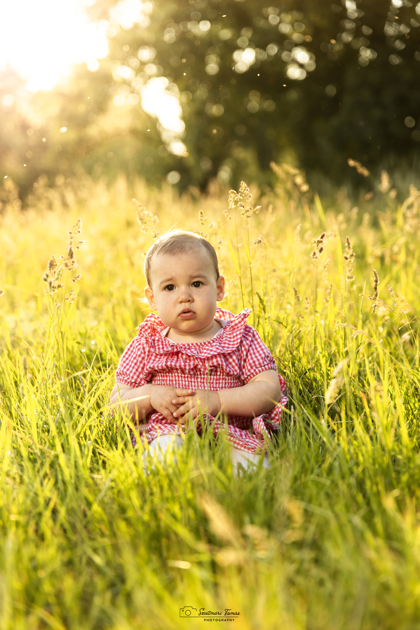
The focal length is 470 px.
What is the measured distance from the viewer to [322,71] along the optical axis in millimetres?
13586

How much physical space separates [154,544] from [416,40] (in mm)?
14069

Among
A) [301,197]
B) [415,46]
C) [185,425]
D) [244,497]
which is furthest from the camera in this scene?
[415,46]

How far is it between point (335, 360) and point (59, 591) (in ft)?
5.30

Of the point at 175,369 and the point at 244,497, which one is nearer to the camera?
the point at 244,497

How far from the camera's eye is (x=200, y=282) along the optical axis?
2.03 metres

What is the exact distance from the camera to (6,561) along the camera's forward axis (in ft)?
3.70

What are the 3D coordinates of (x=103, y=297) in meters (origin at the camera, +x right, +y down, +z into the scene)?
(-0.90, -0.14, 3.99)

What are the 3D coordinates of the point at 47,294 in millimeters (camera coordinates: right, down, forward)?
(-728, -90, 2131)

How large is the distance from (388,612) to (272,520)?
1.19ft

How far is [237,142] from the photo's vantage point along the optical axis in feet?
55.7

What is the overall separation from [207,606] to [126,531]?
0.37m

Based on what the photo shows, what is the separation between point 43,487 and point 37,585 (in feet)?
1.24

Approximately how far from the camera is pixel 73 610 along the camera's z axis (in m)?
1.06

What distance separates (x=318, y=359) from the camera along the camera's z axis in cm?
232

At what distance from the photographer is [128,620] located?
102 cm

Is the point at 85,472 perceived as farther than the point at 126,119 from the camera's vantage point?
No

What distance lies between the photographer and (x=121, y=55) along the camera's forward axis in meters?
16.3

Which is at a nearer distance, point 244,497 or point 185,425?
point 244,497

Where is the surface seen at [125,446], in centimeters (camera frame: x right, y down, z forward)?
(-33, 51, 185)

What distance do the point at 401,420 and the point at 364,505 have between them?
40 centimetres

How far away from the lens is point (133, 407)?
200cm

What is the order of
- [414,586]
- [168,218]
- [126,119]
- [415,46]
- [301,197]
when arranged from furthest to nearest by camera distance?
[126,119], [415,46], [301,197], [168,218], [414,586]
